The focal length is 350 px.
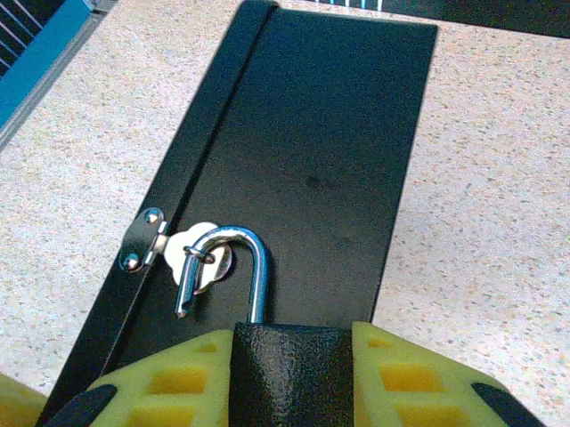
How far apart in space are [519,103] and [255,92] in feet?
0.948

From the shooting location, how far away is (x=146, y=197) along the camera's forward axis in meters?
0.121

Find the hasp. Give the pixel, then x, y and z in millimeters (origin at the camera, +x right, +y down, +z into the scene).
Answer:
(142, 238), at (-47, 7, 113)

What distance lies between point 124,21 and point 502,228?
50.0 centimetres

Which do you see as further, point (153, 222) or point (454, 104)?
point (454, 104)

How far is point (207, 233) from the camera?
0.108m

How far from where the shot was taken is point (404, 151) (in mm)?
112

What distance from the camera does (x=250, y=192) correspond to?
116 millimetres

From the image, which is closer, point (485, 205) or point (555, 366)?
point (555, 366)

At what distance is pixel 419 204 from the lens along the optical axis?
291 mm

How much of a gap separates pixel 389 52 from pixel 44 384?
1.159ft

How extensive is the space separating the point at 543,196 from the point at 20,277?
0.471 metres

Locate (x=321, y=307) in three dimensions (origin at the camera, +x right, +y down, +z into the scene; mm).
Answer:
(10, 26, 100)

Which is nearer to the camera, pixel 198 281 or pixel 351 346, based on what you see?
pixel 351 346

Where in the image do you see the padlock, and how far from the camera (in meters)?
(289, 365), 0.078 meters

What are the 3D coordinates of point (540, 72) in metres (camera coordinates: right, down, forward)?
(0.233, -0.133, 0.317)

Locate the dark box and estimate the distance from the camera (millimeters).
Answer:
(329, 133), 119 millimeters

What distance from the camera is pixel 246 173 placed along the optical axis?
0.119 metres

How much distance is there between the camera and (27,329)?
1.021 ft

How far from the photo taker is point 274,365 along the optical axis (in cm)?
7.9
